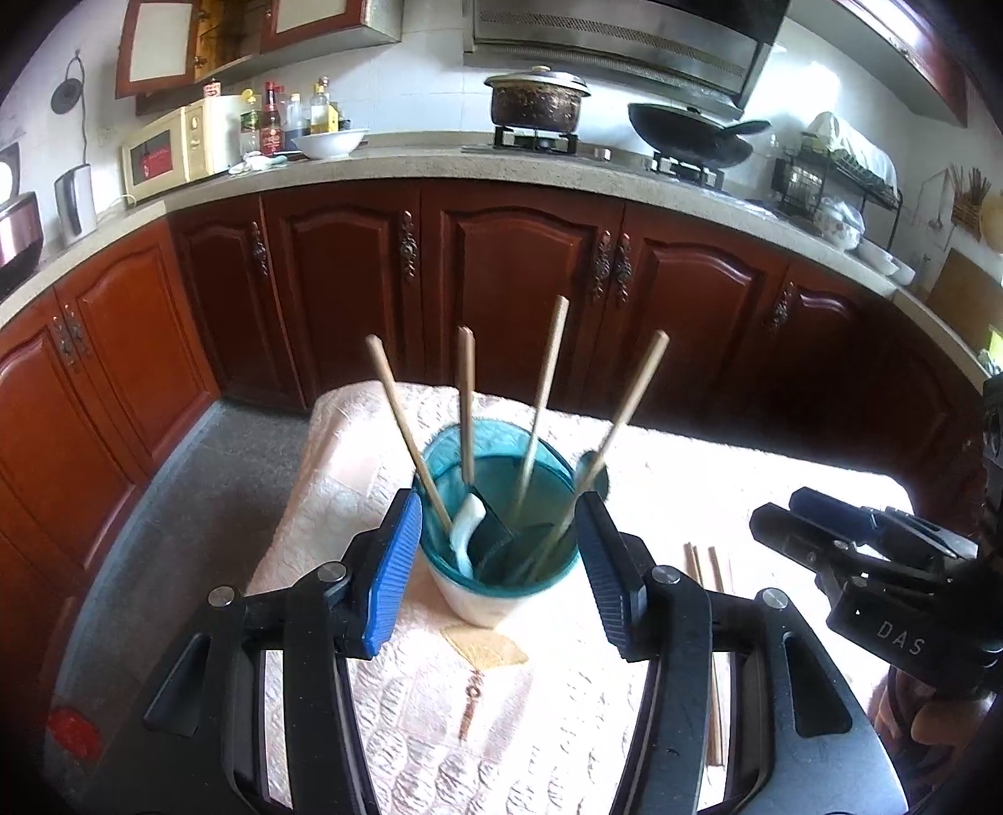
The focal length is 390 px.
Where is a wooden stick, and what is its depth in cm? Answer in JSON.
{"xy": [558, 318], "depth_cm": 25.3}
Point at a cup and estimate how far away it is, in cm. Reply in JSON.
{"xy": [499, 442], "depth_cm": 28.8}
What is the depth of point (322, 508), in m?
0.35
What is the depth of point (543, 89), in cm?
62.4
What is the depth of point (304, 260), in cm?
79.3
